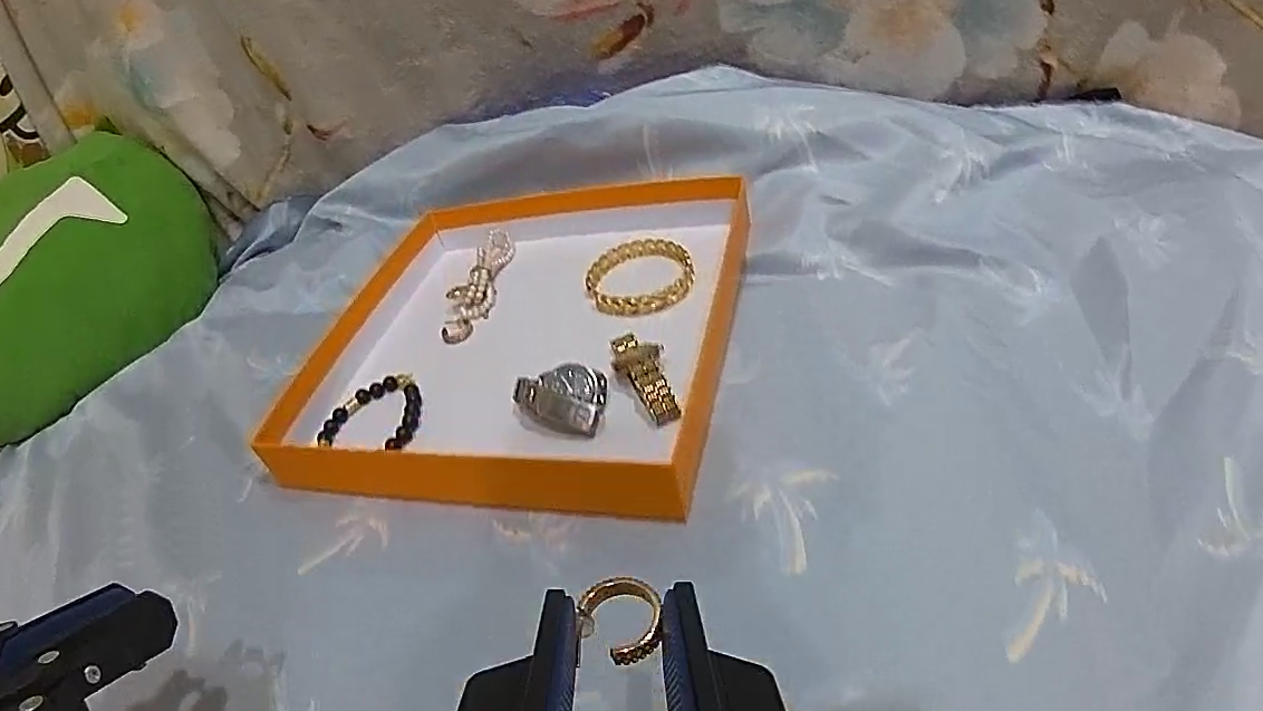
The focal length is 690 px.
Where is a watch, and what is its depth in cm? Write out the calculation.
Position in the image: (578, 396)
Endpoints: (551, 431), (570, 362)
Apparent size = √((570 − 551)² + (431 − 362)²) = 72 px
Actual size ≈ 3.1 cm
Depth = focal length × actual size ÷ apparent size = 690 × 3.1 ÷ 72 = 29.7 cm
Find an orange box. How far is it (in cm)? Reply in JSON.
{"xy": [460, 474], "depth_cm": 25.7}
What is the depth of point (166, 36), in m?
0.41
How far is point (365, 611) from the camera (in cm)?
24.1
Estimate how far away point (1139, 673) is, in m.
0.15
